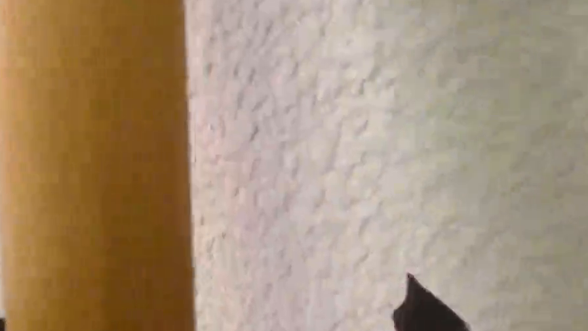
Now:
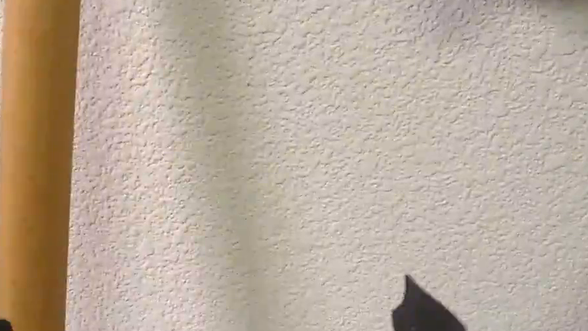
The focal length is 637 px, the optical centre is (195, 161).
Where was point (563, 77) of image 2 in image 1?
out of view
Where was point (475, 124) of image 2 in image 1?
out of view
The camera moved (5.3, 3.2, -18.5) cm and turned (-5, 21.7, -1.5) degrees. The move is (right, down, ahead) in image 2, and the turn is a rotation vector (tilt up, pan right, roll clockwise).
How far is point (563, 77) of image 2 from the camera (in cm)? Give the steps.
Match in image 1: out of view, so can't triangulate
Depth by eye ≈ 26.1 cm
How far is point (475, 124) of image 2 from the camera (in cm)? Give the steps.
Match in image 1: out of view, so can't triangulate
Depth by eye ≈ 28.0 cm
